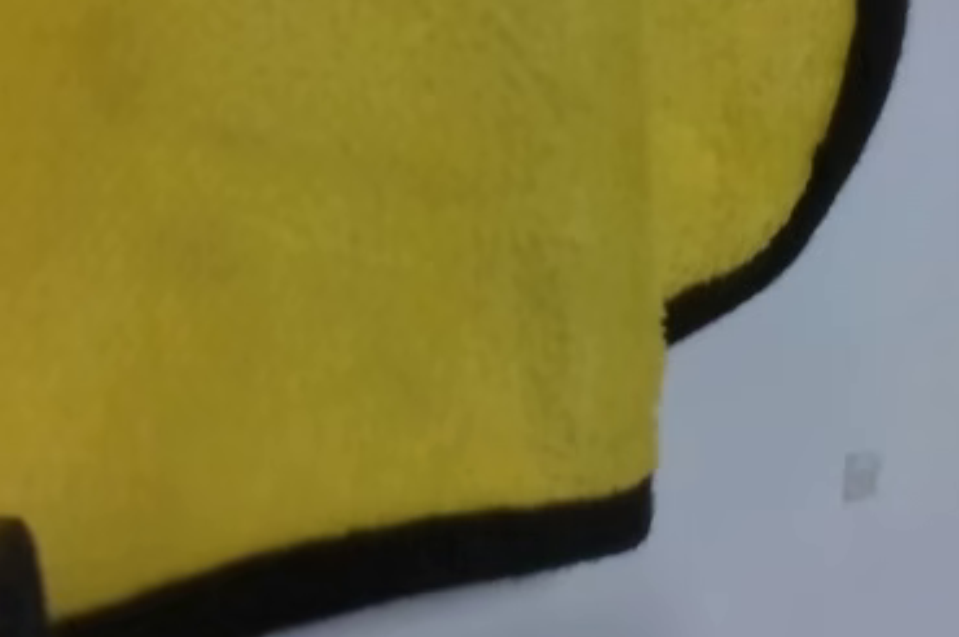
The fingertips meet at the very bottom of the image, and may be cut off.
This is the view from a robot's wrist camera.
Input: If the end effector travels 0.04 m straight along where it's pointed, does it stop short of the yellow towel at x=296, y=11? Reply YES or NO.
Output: YES
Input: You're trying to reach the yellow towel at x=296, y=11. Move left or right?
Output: left
